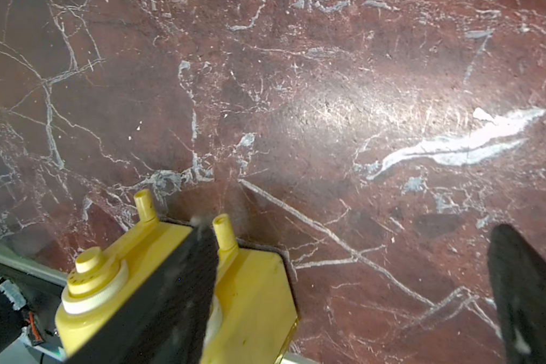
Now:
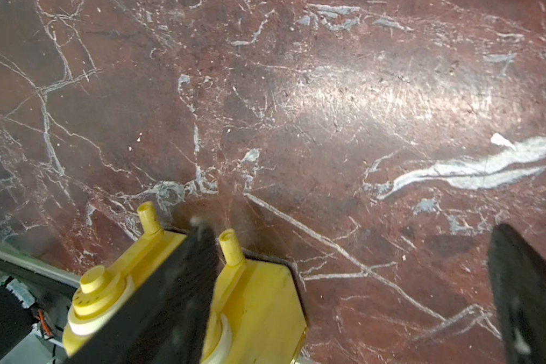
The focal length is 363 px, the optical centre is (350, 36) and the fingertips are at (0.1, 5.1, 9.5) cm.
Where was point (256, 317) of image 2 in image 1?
[246, 300]
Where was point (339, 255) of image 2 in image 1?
[330, 240]
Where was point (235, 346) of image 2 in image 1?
[224, 326]
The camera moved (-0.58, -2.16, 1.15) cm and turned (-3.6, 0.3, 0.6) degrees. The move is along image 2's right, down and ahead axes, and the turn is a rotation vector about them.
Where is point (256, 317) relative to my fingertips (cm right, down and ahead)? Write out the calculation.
Match in image 1: (246, 300)
Lens distortion: small
With the camera's turn undone = (246, 300) rotated by (3.6, -0.3, -0.6) degrees = (251, 268)
Shift in y = 268 - 317 = -49 px
Pixels from centre = 268 - 36 = 232 px
Depth = (focal length × move down - pixels from centre × move ahead) / shift = (363 × (-2.16) - 232 × 1.15) / (-49) = (-784.08 - 266.8) / (-49) = -1050.88 / (-49) = 21.4 cm
Right of the camera ≈ -5.5 cm
Down from the camera ≈ 15.5 cm
Offset = (right, down, depth) - fingertips = (-5.5, 15.5, 21.4) - (0.1, 5.1, 9.5) = (-5.6, 10.4, 11.9) cm
Would the fingertips close on that exact spot? no
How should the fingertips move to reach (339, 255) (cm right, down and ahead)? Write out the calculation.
Match in image 1: (330, 240)
Lens distortion: small
With the camera's turn undone = (330, 240) rotated by (3.6, -0.3, -0.6) degrees = (331, 211)
Shift in y = 211 - 255 = -44 px
Pixels from centre = 211 - 36 = 175 px
Depth = (focal length × move down - pixels from centre × move ahead) / shift = (363 × (-2.16) - 175 × 1.15) / (-44) = (-784.08 - 201.25) / (-44) = -985.33 / (-44) = 22.4 cm
Right of the camera ≈ -0.6 cm
Down from the camera ≈ 12.6 cm
Offset = (right, down, depth) - fingertips = (-0.6, 12.6, 22.4) - (0.1, 5.1, 9.5) = (-0.7, 7.5, 12.9) cm
Would the fingertips close on that exact spot? no
